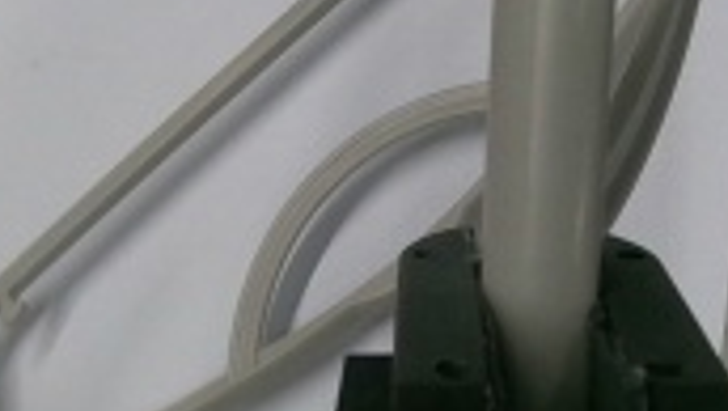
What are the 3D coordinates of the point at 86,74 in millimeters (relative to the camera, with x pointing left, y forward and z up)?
(103, 356, 49)

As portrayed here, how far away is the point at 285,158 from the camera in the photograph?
29.1 centimetres

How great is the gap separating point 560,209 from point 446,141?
6.90 inches

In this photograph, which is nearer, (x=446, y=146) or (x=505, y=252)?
(x=505, y=252)

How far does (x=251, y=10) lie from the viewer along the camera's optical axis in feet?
1.070

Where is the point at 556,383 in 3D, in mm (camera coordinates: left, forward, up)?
(-19, 89, -18)

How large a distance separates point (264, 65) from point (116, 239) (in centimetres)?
7.7

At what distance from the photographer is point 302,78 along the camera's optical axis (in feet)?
0.989

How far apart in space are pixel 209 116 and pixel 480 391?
0.239 metres

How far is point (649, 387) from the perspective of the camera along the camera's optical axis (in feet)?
0.247

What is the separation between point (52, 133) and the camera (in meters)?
0.352

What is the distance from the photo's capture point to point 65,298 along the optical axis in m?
0.314

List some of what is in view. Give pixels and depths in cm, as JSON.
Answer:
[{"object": "grey bar", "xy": [548, 171], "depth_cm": 8.9}]

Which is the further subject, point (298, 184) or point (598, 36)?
point (298, 184)

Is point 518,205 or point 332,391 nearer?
point 518,205

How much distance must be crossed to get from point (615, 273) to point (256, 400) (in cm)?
17.9

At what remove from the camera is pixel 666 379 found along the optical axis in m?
0.077

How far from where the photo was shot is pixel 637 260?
0.336ft
